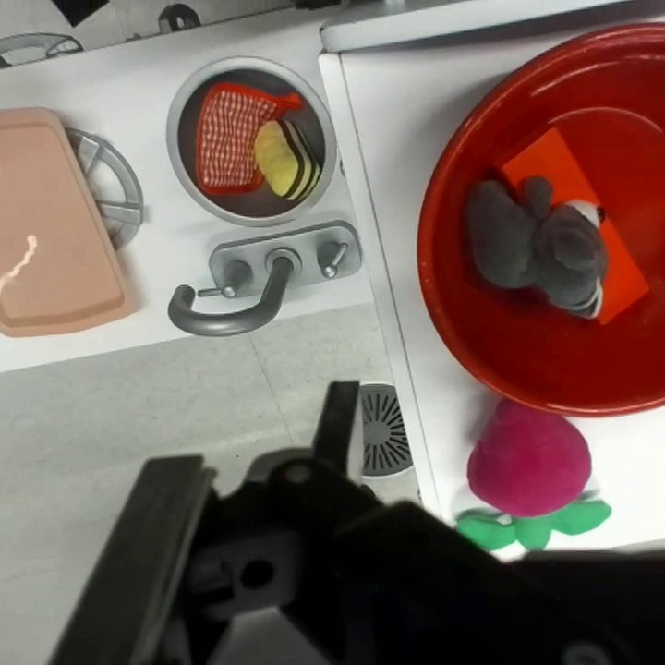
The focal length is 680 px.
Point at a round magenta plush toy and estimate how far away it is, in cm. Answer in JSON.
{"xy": [529, 461], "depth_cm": 32.5}
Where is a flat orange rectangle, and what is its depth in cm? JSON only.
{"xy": [622, 288], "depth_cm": 31.0}
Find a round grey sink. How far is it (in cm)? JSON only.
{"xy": [251, 220], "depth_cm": 68.9}
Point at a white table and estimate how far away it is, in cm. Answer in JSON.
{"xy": [123, 93], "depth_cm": 63.6}
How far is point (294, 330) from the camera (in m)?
1.232
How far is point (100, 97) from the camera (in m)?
0.637
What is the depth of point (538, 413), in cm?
32.6
